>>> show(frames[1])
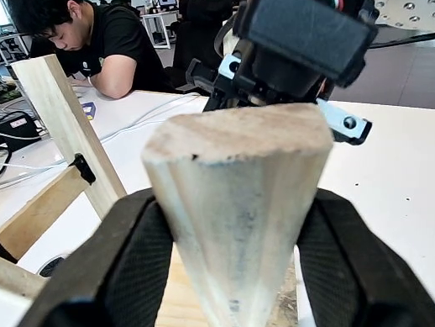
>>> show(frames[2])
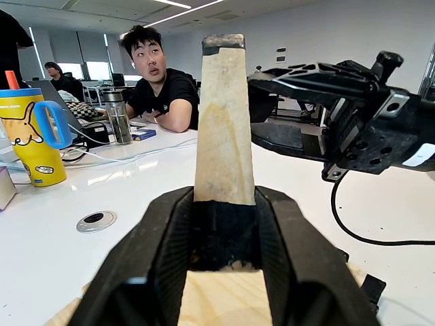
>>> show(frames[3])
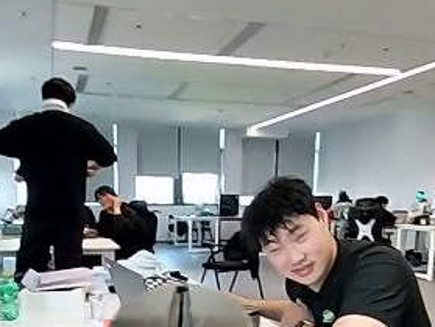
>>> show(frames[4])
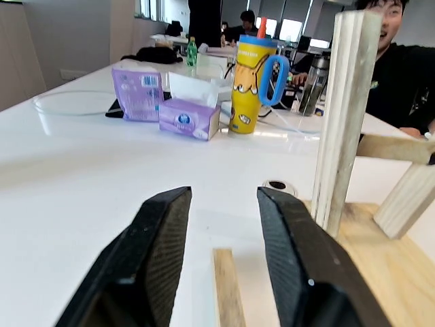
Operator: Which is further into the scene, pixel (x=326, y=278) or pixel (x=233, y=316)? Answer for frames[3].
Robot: pixel (x=326, y=278)
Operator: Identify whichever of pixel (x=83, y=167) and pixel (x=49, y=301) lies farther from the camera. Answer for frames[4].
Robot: pixel (x=83, y=167)
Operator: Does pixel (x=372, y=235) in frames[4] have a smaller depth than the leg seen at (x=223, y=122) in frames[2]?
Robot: no
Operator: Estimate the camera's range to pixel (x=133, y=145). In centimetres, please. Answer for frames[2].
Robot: 76.2 centimetres
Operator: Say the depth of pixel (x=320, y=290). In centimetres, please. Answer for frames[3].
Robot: 116.1 centimetres
